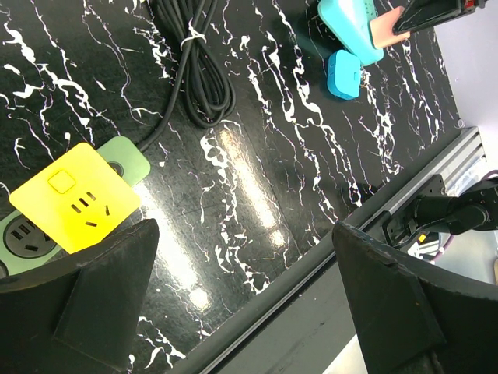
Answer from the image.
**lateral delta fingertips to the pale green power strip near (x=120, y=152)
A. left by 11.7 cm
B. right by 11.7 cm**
A

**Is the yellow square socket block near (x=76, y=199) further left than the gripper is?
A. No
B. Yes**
B

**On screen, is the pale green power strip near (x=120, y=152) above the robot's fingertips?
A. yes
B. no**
A

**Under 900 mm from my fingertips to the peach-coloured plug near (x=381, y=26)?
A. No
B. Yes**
B

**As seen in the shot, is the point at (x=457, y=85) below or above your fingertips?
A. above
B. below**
A

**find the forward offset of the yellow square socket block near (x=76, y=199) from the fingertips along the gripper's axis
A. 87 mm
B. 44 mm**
B

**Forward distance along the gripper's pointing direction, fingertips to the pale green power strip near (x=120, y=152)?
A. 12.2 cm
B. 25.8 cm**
A

